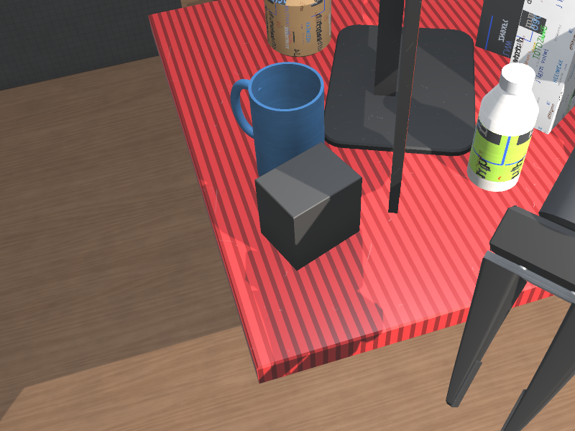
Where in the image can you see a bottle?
(504, 130)

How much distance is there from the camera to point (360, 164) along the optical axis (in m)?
0.766

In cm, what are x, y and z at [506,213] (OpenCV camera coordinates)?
(13.9, -0.1, 44.9)

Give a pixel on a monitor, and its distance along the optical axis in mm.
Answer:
(374, 99), 818 mm

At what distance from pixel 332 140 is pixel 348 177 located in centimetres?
14.2

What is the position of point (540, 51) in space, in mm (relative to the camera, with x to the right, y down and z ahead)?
(258, -168, 722)

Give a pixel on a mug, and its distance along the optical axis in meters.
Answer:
(282, 125), 0.671 meters

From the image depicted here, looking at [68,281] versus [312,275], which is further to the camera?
[68,281]

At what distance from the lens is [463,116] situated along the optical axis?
31.19 inches

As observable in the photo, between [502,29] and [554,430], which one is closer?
[502,29]

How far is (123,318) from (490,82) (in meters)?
1.203

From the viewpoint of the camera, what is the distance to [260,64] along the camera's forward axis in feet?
2.902

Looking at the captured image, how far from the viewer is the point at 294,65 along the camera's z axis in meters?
0.702

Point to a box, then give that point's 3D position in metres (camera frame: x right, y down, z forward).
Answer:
[309,205], at (0.019, -0.009, 0.627)

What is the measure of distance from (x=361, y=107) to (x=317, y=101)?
15.4cm

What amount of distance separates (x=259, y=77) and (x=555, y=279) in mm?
375

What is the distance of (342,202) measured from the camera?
25.69 inches

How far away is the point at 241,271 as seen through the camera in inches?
26.88

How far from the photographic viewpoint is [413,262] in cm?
68.0

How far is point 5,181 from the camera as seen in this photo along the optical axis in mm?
2088

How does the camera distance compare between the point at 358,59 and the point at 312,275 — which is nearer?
the point at 312,275
